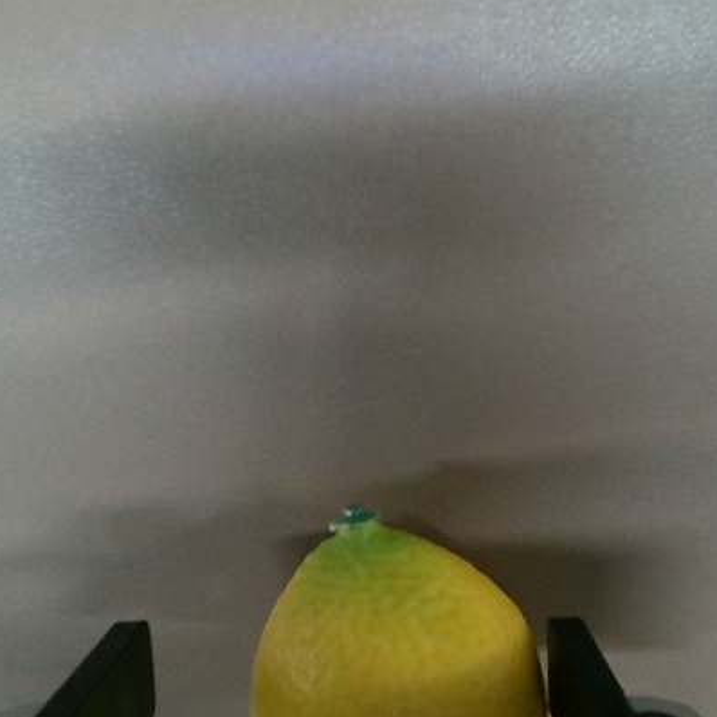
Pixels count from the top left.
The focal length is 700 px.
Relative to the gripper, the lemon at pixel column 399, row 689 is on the right.
